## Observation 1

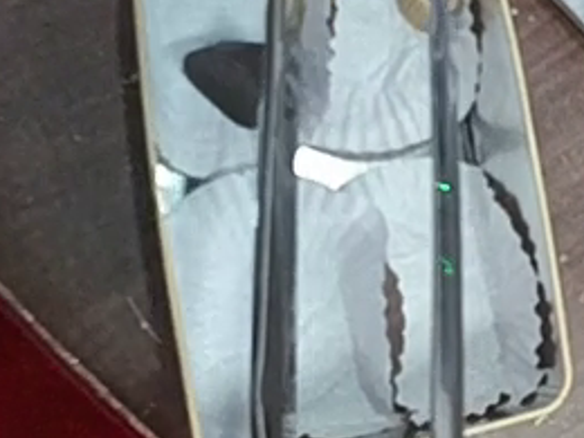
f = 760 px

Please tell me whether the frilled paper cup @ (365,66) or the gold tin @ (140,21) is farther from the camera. The frilled paper cup
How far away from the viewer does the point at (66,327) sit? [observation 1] About 244 mm
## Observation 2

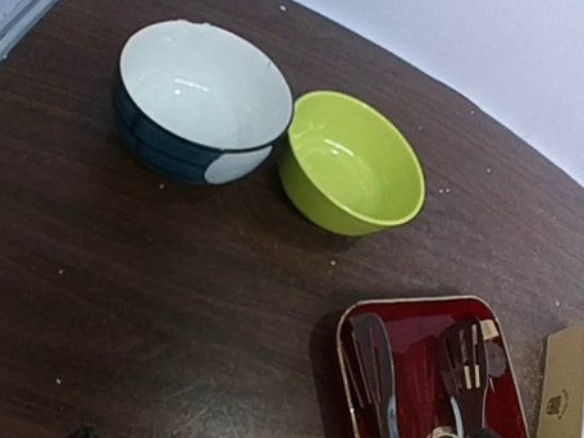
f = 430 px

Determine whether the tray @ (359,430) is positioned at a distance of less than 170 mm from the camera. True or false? False
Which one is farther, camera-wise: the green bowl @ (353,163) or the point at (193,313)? The green bowl @ (353,163)
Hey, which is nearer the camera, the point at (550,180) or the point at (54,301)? The point at (54,301)
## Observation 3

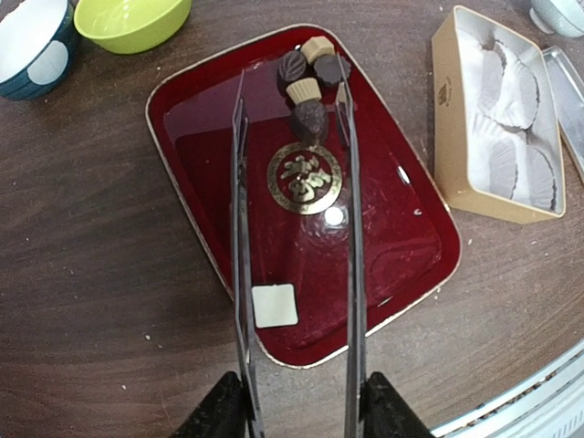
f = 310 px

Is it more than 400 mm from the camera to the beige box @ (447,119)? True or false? False
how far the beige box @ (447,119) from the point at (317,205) About 130 mm
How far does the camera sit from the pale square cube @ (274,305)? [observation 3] About 196 mm
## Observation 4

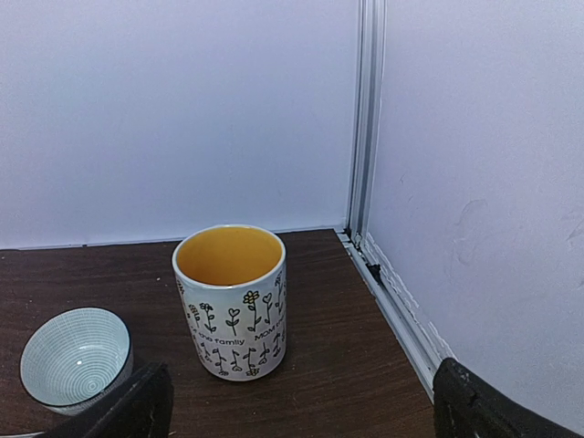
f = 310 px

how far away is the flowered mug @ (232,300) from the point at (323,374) About 129 mm
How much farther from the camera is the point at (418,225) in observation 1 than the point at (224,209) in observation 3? 36 mm
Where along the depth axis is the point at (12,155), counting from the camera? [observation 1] About 247 mm
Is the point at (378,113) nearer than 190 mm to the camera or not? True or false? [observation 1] False
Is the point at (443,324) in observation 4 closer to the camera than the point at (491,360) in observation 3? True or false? False
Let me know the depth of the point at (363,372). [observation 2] About 237 mm
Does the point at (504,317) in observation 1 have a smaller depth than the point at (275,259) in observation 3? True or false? False
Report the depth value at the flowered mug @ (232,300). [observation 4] About 200 mm
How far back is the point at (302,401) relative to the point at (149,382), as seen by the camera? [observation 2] About 34 mm
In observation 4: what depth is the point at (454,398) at About 75 mm
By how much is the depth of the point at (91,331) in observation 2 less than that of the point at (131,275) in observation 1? 47 mm
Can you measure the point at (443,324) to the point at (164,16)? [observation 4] About 548 mm
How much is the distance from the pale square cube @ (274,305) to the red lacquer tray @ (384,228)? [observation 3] About 99 mm
